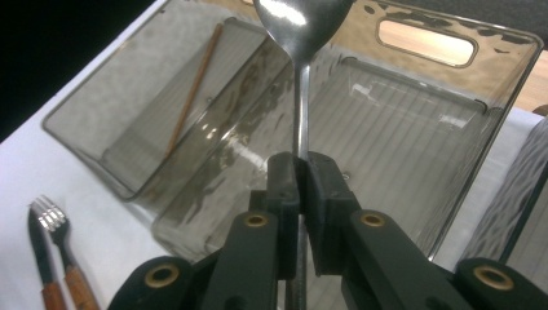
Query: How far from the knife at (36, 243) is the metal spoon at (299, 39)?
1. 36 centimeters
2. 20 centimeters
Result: 1
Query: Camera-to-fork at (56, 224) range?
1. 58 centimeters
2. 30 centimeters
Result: 2
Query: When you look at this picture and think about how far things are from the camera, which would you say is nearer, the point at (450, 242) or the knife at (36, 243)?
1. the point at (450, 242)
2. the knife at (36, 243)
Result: 1
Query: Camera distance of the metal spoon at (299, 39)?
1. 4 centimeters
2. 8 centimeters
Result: 2
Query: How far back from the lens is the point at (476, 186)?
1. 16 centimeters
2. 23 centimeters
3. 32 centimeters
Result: 2
